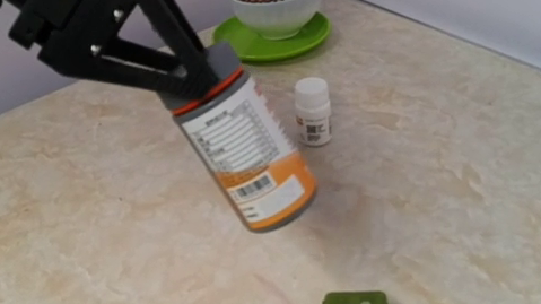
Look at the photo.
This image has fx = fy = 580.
The vertical direction in the picture that takes the small white bottle located at x=313, y=110 to the green saucer located at x=251, y=46 is up.
In this shot, the vertical image direction of the pill bottle located at x=261, y=171 with respect to the green saucer located at x=251, y=46 is down.
Pushing the small white bottle located at x=313, y=110 to the pill bottle located at x=261, y=171 moves it, in depth from the camera, closer
Judged by distance to the camera, the pill bottle located at x=261, y=171 versus the green saucer located at x=251, y=46 is closer.
